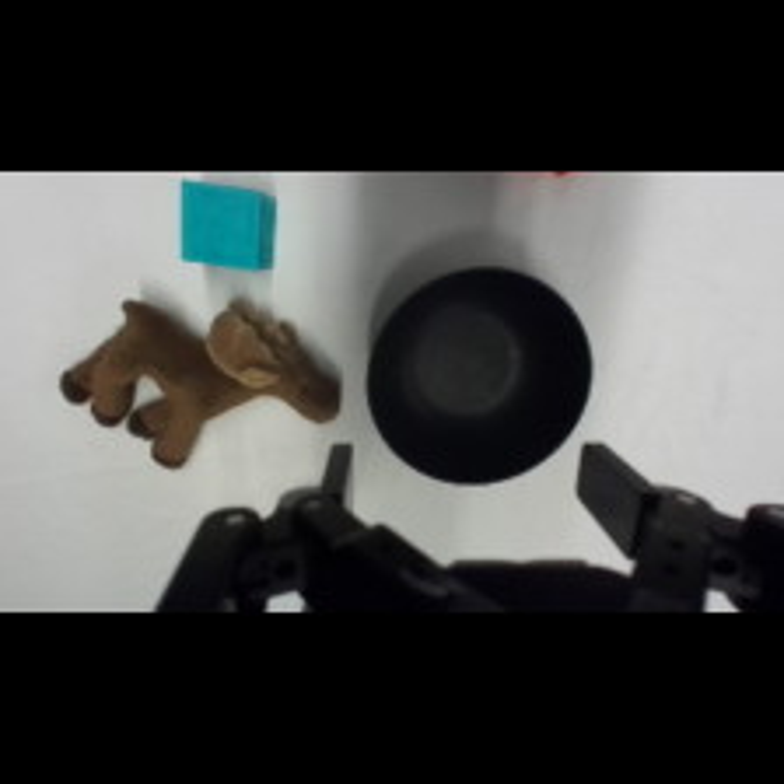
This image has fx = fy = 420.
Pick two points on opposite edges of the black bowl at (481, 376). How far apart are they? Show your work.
True span ≈ 17.9 cm
Edge pixels: (400, 456), (559, 298)
Apparent span = √((559 − 400)² + (456 − 298)²) = 224 px
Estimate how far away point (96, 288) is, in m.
0.36
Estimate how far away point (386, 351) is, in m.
0.34
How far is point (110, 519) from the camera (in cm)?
42.9
